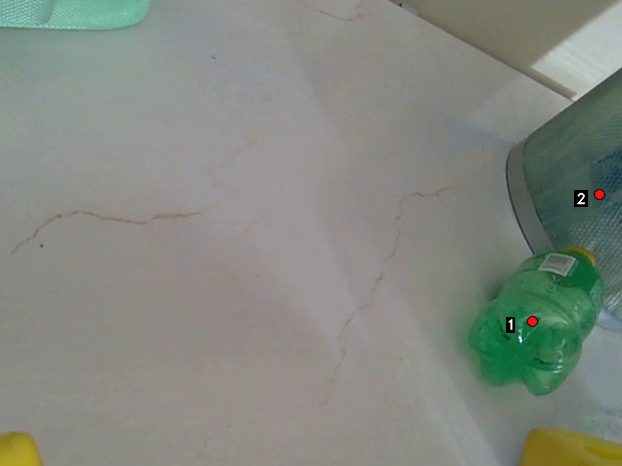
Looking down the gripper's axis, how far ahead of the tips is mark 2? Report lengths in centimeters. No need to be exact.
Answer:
30cm
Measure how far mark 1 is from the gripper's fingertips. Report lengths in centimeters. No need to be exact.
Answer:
24cm
